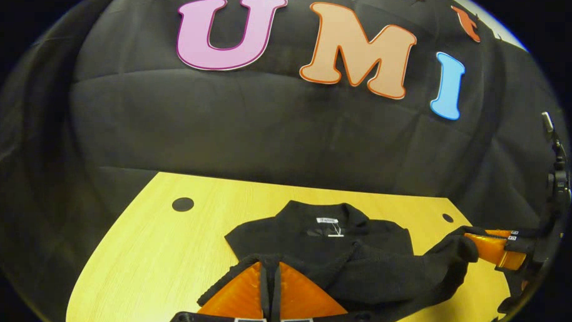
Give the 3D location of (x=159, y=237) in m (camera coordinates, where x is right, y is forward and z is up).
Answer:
(-0.232, 0.286, -0.156)

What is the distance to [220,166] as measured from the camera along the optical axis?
0.561m

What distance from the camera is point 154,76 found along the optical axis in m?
0.427

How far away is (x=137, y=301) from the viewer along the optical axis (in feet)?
0.505

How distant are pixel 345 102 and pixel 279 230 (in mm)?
412

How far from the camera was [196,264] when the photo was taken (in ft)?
0.852

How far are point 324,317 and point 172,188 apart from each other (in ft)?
1.639

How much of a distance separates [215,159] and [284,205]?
25.2 cm

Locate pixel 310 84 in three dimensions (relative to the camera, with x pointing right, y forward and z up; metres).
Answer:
(0.067, 0.491, 0.232)

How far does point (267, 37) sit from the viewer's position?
0.421 metres

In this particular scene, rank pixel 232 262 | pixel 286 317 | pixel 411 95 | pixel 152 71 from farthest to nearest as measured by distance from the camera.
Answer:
pixel 411 95
pixel 152 71
pixel 232 262
pixel 286 317

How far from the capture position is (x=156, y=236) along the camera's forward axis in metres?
0.286

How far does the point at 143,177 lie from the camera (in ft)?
1.731

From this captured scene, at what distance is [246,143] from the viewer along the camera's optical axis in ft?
1.771

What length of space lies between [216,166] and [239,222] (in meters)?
0.242

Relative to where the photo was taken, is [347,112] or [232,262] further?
[347,112]

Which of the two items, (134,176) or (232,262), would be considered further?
(134,176)

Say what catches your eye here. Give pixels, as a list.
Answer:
- black garment (337, 252)
